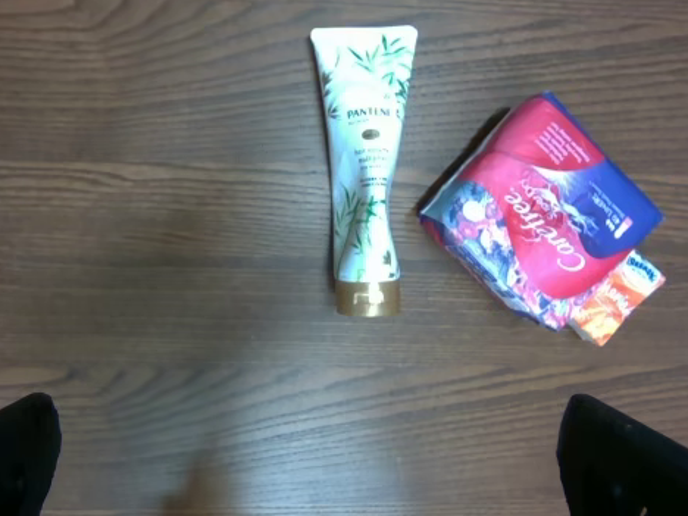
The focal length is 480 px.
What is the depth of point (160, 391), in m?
0.386
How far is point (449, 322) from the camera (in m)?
0.395
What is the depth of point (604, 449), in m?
0.074
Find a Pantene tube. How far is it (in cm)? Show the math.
Position in the image: (362, 53)
Endpoints: (363, 28), (363, 315)
Span in the image = 315 - 28 = 287 px
True span ≈ 20.9 cm
Distance = focal length * true span / span in the image = 480 * 20.9 / 287 = 35.0 cm
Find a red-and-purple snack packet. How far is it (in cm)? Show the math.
Position in the image: (541, 215)
Endpoints: (477, 152), (608, 273)
Span in the image = sqrt((608 - 477)^2 + (273 - 152)^2) = 178 px
True span ≈ 12.3 cm
Distance = focal length * true span / span in the image = 480 * 12.3 / 178 = 33.2 cm
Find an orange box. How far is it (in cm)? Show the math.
Position in the image: (637, 278)
Endpoints: (580, 336), (651, 263)
Span in the image = sqrt((651 - 580)^2 + (336 - 263)^2) = 102 px
True span ≈ 7.4 cm
Distance = focal length * true span / span in the image = 480 * 7.4 / 102 = 34.8 cm
